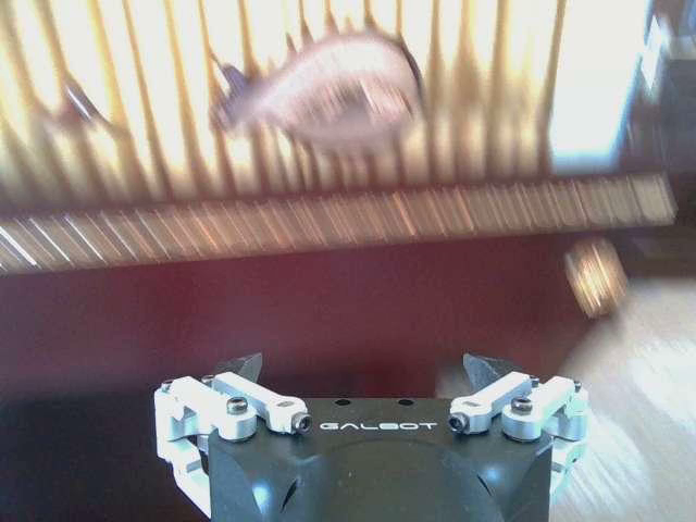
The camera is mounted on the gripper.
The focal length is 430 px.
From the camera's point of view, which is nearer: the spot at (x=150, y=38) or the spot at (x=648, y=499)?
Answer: The spot at (x=150, y=38) and the spot at (x=648, y=499) differ in depth, and the closer of them is the spot at (x=648, y=499).
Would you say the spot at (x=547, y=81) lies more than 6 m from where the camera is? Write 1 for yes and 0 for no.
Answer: 0
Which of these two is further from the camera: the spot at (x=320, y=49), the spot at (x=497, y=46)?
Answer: For the spot at (x=320, y=49) versus the spot at (x=497, y=46), the deeper object is the spot at (x=497, y=46).
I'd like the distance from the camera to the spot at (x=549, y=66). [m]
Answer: The spot at (x=549, y=66) is at a depth of 2.24 m.
